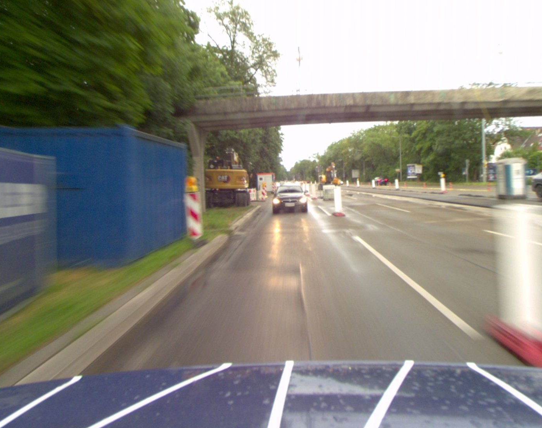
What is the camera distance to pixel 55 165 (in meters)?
5.92

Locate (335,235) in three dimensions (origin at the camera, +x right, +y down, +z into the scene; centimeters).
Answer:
(197, 62, 1056)

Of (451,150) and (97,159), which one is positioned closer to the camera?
(97,159)

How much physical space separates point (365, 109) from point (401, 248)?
10.5 meters

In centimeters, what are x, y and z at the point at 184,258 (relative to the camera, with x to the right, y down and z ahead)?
(-177, 90, 763)

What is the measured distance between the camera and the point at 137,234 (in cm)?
640

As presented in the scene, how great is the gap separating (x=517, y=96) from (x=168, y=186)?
17356 mm

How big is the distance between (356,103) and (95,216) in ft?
45.3

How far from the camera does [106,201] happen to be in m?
5.88

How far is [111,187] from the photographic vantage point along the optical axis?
5849 mm

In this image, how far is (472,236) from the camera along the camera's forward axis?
918cm

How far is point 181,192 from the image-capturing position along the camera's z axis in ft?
28.0

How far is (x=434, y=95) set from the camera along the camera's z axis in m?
16.4

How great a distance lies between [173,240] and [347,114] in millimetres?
12130

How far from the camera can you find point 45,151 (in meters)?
5.90

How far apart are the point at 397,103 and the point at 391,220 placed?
21.3 ft

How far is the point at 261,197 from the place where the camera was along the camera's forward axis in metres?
30.2

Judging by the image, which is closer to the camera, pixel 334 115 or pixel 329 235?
pixel 329 235

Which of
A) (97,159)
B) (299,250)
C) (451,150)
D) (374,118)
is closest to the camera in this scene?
(97,159)

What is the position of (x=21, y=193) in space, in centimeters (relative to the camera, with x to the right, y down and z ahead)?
(-301, -27, 449)

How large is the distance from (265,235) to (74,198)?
20.1 ft

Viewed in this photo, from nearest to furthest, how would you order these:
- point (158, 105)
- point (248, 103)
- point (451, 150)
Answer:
point (158, 105) < point (248, 103) < point (451, 150)
